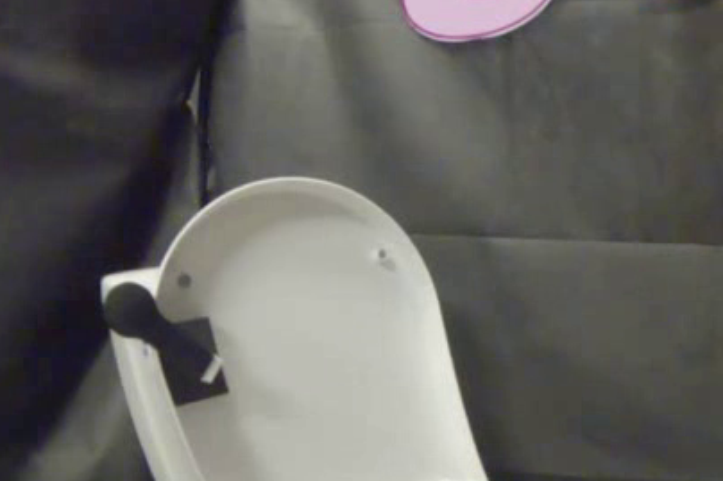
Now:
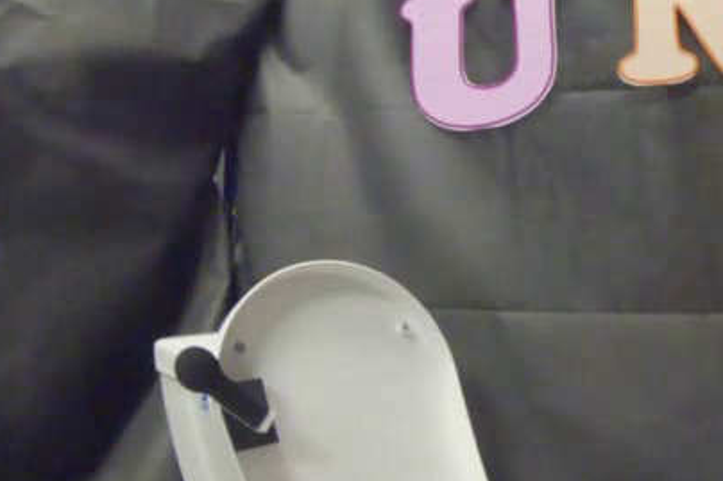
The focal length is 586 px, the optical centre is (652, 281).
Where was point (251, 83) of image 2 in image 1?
[229, 3]
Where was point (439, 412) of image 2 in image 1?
[419, 355]
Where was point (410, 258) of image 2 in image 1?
[392, 181]
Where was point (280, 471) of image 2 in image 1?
[232, 425]
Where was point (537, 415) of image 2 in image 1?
[528, 357]
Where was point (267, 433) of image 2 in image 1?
[214, 382]
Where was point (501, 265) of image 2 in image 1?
[493, 190]
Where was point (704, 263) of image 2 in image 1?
[719, 192]
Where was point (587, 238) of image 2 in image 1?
[589, 161]
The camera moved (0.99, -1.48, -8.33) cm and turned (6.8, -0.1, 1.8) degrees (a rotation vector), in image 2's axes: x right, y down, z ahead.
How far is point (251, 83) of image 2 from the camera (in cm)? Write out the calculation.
Same point in image 1: (229, 3)
Lens distortion: too large to triangulate
Depth ≈ 81.3 cm
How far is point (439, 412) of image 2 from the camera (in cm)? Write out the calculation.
Same point in image 1: (419, 355)
Lens distortion: too large to triangulate
Depth ≈ 66.6 cm
